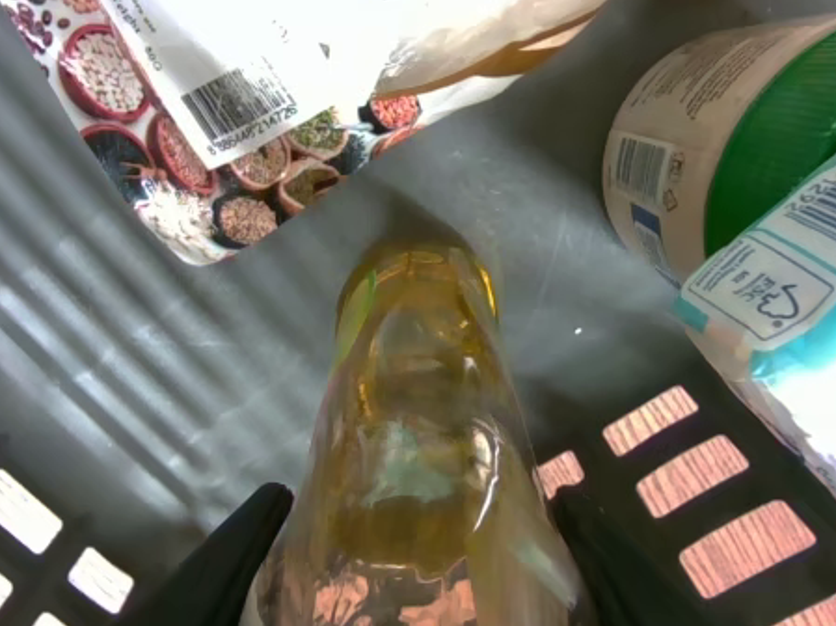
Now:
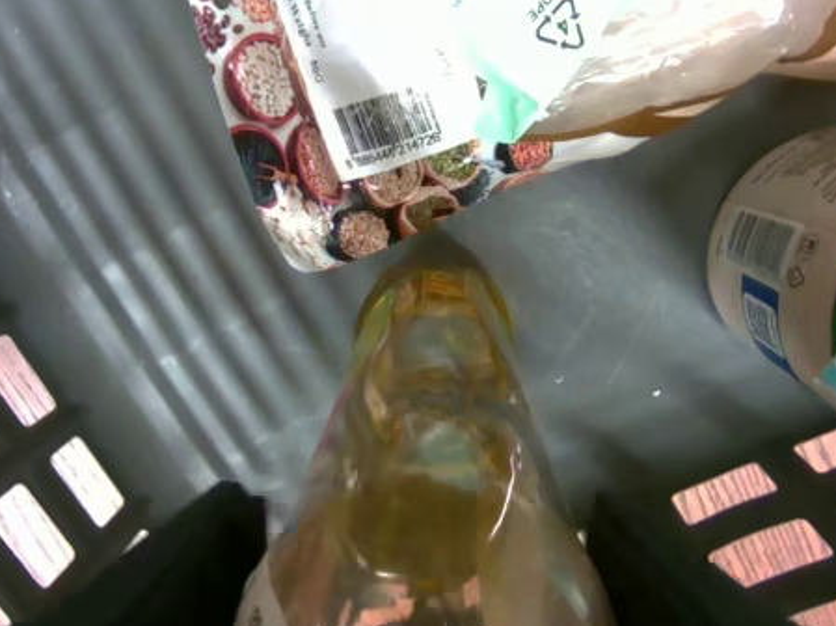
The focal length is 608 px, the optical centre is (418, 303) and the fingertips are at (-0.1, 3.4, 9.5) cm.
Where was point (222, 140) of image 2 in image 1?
[79, 145]
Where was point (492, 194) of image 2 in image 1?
[373, 157]
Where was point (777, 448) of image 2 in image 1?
[699, 368]
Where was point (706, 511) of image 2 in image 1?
[635, 439]
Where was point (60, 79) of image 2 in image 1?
out of view
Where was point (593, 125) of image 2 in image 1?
[455, 71]
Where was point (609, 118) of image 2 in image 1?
[471, 61]
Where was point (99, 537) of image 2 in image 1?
[39, 565]
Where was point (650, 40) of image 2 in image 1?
out of view
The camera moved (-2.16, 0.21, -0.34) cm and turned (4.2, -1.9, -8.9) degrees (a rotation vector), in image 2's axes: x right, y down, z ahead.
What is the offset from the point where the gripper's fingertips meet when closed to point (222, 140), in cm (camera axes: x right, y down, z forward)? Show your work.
Same point in image 1: (79, 145)
Lens distortion: small
Corrected for the turn = (79, 145) rotated by (-4.2, 1.9, 8.9) degrees = (135, 147)
Disparity in x = 135 - 222 = -87 px
Pixels from centre = 135 - 418 = -283 px
Depth = (focal length · move right - pixels from centre · move ahead) / disparity = (608 · (-2.16) - (-283) · (-0.34)) / (-87) = (-1313.28 - 96.22) / (-87) = -1409.5 / (-87) = 16.2 cm
Right of the camera = (x - centre x) · depth / focal length = (222 - 418) · 16.2 / 608 = -5.2 cm
Down from the camera = (y - centre y) · depth / focal length = (140 - 303) · 16.2 / 608 = -4.3 cm
From the fingertips = (right, down, depth) - fingertips = (-5.2, -4.3, 16.2) - (-0.1, 3.4, 9.5) = (-5.1, -7.7, 6.7) cm
Between the fingers? no
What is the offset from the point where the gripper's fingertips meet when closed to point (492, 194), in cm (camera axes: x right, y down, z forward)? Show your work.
Same point in image 1: (373, 157)
Lens distortion: small
Corrected for the turn = (373, 157) rotated by (-4.2, 1.9, 8.9) degrees = (413, 200)
Disparity in x = 413 - 492 = -79 px
Pixels from centre = 413 - 418 = -5 px
Depth = (focal length · move right - pixels from centre · move ahead) / disparity = (608 · (-2.16) - (-5) · (-0.34)) / (-79) = (-1313.28 - 1.7) / (-79) = -1314.98 / (-79) = 16.6 cm
Right of the camera = (x - centre x) · depth / focal length = (492 - 418) · 16.6 / 608 = 2.0 cm
Down from the camera = (y - centre y) · depth / focal length = (194 - 303) · 16.6 / 608 = -3.0 cm
From the fingertips = (right, down, depth) - fingertips = (2.0, -3.0, 16.6) - (-0.1, 3.4, 9.5) = (2.1, -6.4, 7.1) cm
Between the fingers? no
